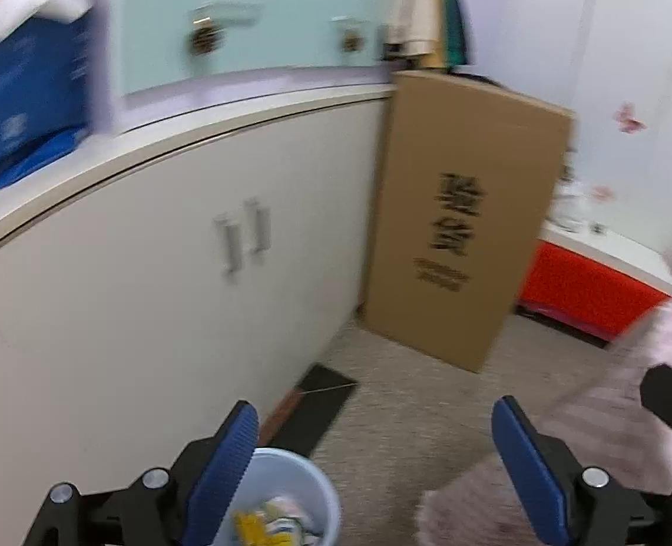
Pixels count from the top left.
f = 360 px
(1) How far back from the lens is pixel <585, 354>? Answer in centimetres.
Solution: roughly 114 centimetres
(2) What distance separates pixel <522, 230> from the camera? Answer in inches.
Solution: roughly 31 inches
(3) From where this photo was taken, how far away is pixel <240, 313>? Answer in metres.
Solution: roughly 0.63 metres
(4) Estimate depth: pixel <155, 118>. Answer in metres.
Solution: roughly 0.45 metres
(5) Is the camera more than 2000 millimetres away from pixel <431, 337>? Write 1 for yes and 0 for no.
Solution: 0
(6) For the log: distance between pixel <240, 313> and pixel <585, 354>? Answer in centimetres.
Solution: roughly 126 centimetres
